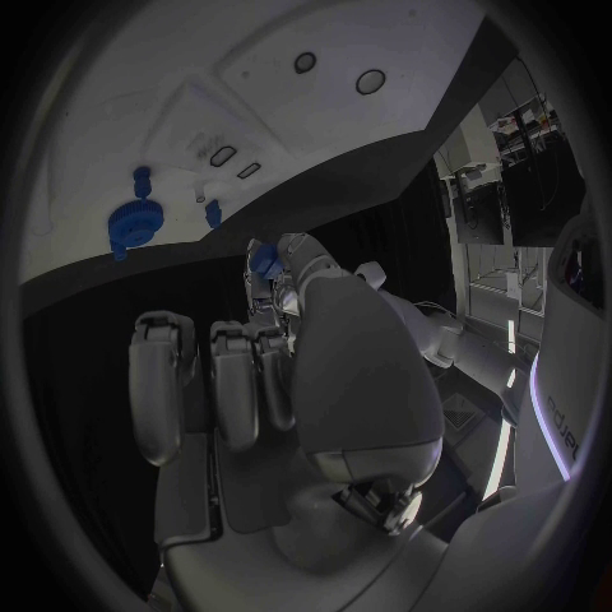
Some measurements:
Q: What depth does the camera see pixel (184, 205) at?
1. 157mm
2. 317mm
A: 1.
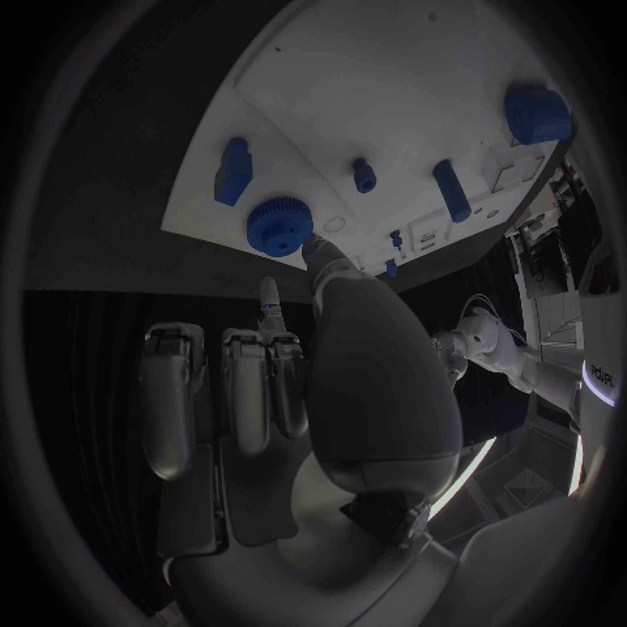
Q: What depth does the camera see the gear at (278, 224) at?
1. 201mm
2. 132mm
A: 2.
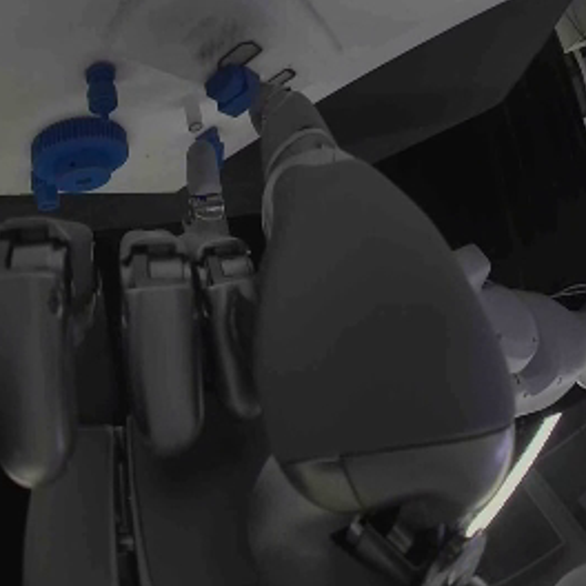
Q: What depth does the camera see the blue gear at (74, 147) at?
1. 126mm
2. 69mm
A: 1.
